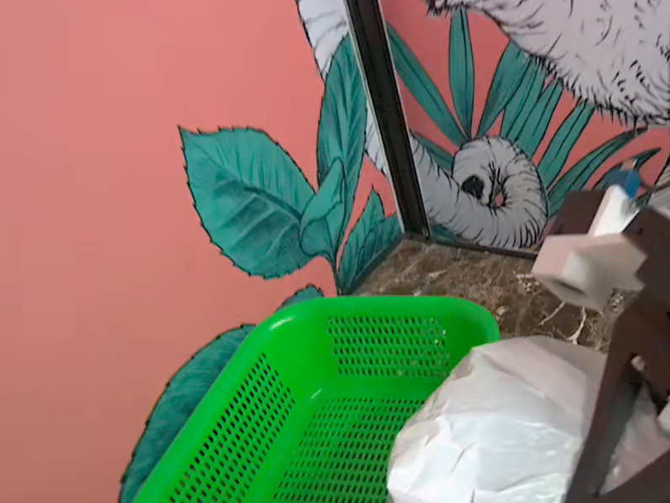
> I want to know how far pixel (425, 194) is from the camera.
36.0 in
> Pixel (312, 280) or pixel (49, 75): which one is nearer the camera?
pixel (49, 75)
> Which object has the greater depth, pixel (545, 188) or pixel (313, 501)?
pixel (545, 188)
